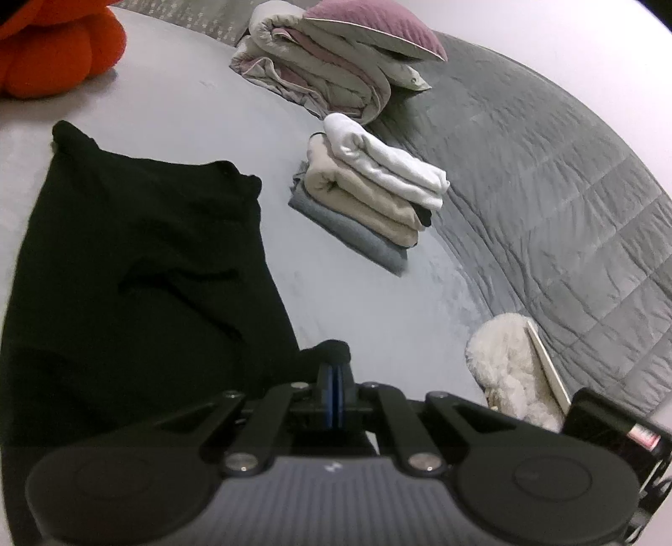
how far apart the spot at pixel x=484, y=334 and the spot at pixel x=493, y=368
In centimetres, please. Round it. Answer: about 7 centimetres
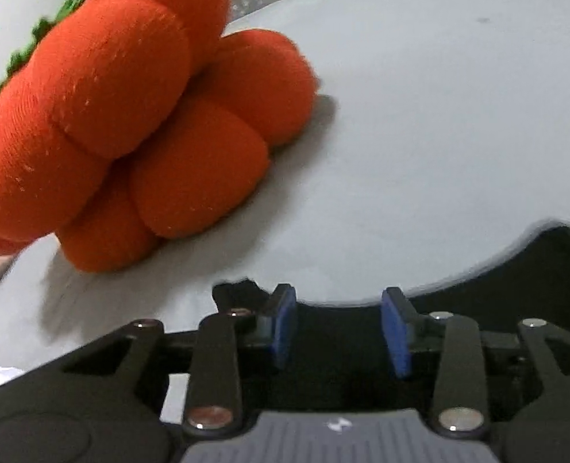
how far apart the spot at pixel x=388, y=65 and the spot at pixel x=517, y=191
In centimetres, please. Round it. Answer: about 27 centimetres
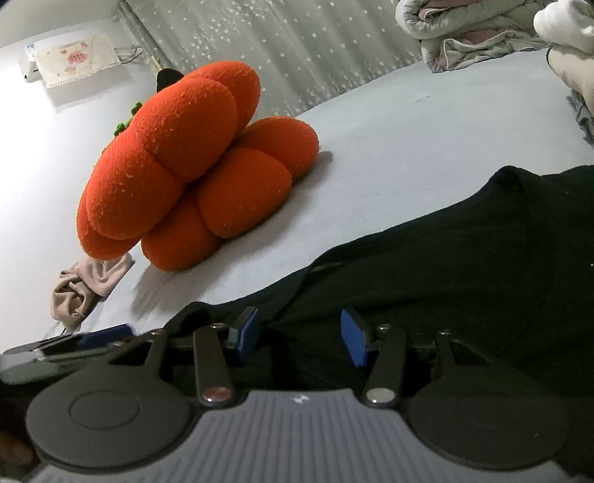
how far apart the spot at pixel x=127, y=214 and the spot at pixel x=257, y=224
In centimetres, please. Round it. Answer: about 16 centimetres
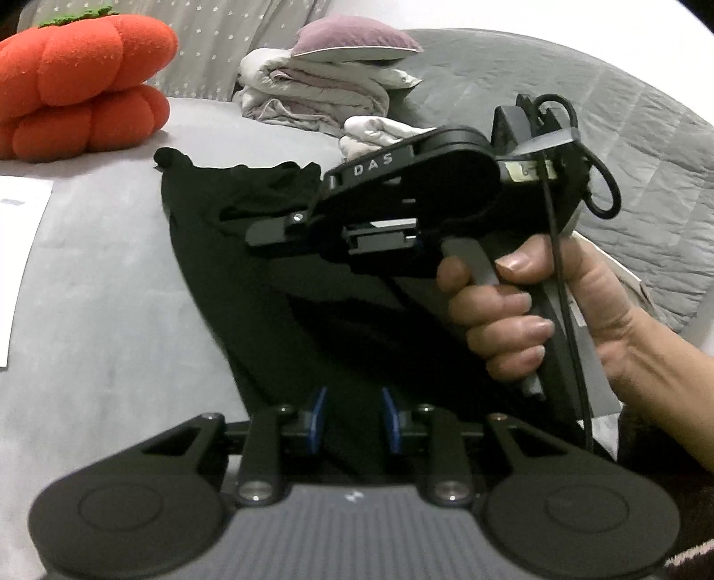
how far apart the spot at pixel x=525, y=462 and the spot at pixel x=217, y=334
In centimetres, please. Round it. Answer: about 16 centimetres
